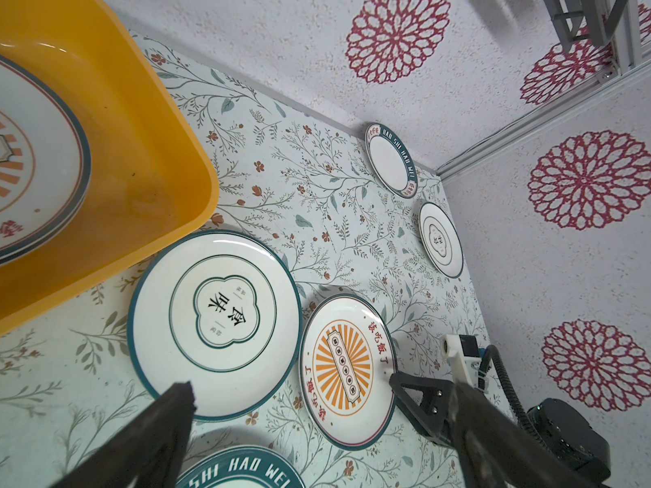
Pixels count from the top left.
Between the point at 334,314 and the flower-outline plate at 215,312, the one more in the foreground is the flower-outline plate at 215,312.
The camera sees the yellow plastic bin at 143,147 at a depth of 291 mm.
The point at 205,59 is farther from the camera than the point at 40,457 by 211 mm.
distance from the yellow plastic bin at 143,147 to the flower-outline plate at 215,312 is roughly 184 mm
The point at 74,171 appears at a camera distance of 216 mm.
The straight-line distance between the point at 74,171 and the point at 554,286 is 881 mm.
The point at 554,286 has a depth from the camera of 657 mm.
